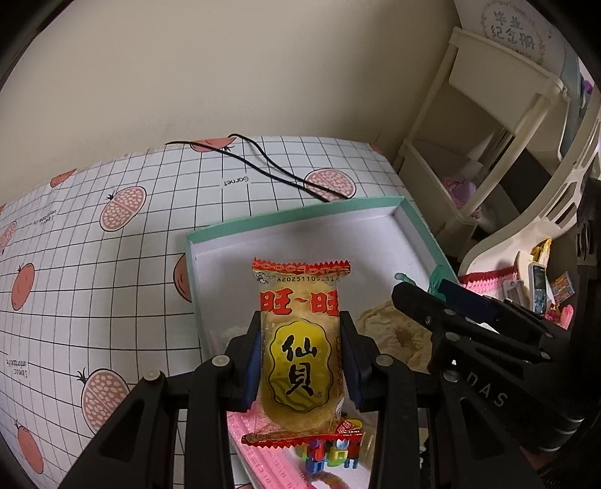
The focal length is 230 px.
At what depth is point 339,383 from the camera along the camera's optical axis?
0.089 m

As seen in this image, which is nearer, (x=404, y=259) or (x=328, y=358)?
(x=328, y=358)

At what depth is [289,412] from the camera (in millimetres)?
82

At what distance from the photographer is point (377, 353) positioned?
81 mm

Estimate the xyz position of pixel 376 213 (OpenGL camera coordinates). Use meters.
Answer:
(0.084, 0.050, -0.238)

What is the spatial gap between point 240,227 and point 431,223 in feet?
1.043

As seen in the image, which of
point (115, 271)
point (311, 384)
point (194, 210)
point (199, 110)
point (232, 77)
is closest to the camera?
point (311, 384)

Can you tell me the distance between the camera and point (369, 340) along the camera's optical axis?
0.089 meters

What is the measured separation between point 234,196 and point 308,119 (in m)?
0.203

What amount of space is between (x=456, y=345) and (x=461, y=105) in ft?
1.528

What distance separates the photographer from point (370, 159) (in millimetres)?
317

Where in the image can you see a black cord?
(273, 176)

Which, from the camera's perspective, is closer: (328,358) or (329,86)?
(328,358)

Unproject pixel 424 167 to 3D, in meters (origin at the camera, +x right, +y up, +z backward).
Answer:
(0.214, 0.157, -0.332)

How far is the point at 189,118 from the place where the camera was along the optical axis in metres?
0.274

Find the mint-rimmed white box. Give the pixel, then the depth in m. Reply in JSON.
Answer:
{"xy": [293, 220], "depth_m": 0.202}

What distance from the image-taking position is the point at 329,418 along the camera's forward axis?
8.2cm

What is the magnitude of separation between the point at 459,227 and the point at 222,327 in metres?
0.334

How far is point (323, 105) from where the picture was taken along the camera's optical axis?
0.307 metres
